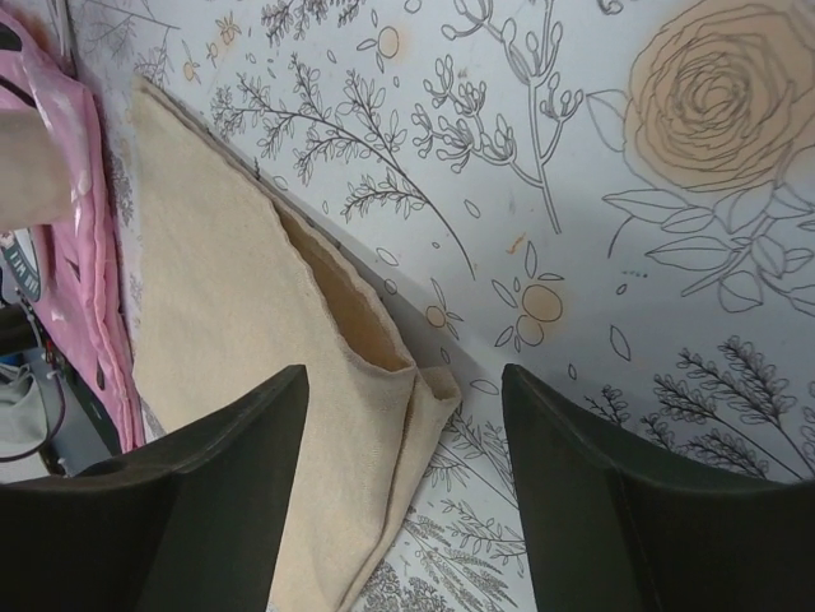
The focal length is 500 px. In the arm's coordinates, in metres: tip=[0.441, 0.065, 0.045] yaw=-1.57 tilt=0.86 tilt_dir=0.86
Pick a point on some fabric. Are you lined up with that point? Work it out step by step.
Fabric: at (250, 293)
Going straight down, the gripper lands at: (463, 344)
Gap right in the picture: about -0.133 m
Gap up in the picture: about -0.012 m, after correcting for the viewing angle (in raw pixels, the point is above the landing spot)
Picture right, in the arm's axes = (cos(yaw), sin(yaw)) = (cos(-1.57), sin(-1.57)) = (0.001, -1.000)
Picture up, in the arm's axes = (-sin(yaw), cos(yaw)) = (1.000, 0.001)
Move = gap right * picture right + gap up * picture up = -0.133 * (0.001, -1.000) + (-0.012) * (1.000, 0.001) = (-0.012, 0.133) m
Goal = tip + move = (0.441, 0.065) + (-0.012, 0.133) = (0.429, 0.198) m
Distance to move = sqrt((-0.012)^2 + 0.133^2) = 0.134 m
Lined up (within 0.02 m)? 0.134 >= 0.02, so no
